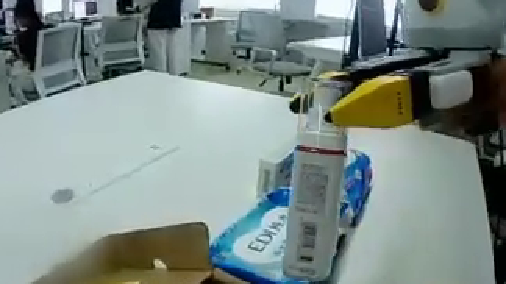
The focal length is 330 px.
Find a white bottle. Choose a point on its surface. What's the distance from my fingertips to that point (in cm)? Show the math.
Where the fingertips would meet: at (278, 265), depth ≈ 12.4 cm
White bottle: at (319, 156), depth ≈ 17.6 cm
Ahead = object depth − fingertip depth = 17.6 − 12.4 = 5.2 cm
Right of the fingertips ≈ 2.1 cm
Down from the fingertips ≈ -4.1 cm
Straight-line distance = √(ahead² + right² + down²) = √(5.2² + 2.1² + (-4.1)²) = 6.9 cm
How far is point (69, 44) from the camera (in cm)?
212.6
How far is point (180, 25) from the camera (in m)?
3.214
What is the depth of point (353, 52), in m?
1.031
